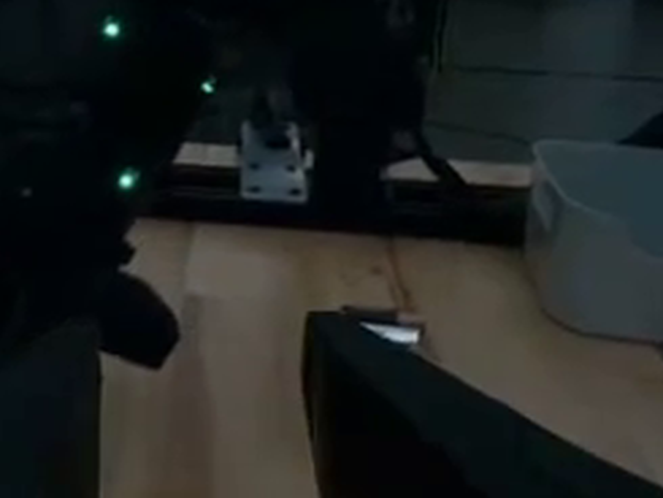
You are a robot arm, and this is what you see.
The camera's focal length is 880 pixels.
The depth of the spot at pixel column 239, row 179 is 71 cm.
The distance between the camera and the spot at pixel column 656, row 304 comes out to 56 cm.
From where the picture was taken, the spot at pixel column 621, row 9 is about 552 cm away.
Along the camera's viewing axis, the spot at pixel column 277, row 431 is 44 cm out.
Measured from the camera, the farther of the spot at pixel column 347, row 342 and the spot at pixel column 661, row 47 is the spot at pixel column 661, row 47.
